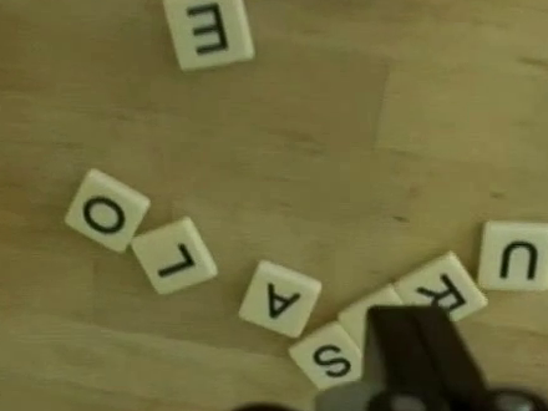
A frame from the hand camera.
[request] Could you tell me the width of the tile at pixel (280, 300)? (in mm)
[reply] 19 mm
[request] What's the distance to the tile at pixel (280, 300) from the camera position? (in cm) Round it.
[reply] 26 cm
